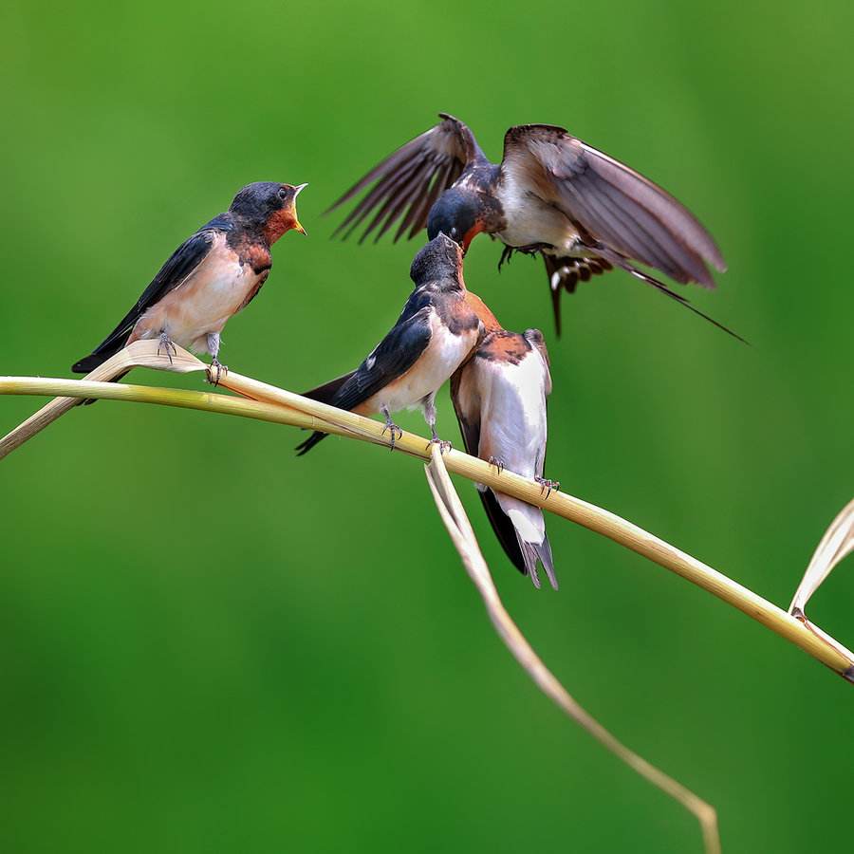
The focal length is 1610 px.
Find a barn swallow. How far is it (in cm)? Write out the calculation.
Position in the image: (537, 207)
Endpoints: (372, 170), (719, 252)
Size in the image = √((719 - 372)² + (252 - 170)²) = 357 px
True size ≈ 17.0 cm
Distance = focal length × true size / size in the image = 1610 × 17.0 / 357 = 76.7 cm
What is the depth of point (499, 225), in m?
0.772
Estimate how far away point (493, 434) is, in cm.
76.2
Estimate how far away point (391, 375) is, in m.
0.670
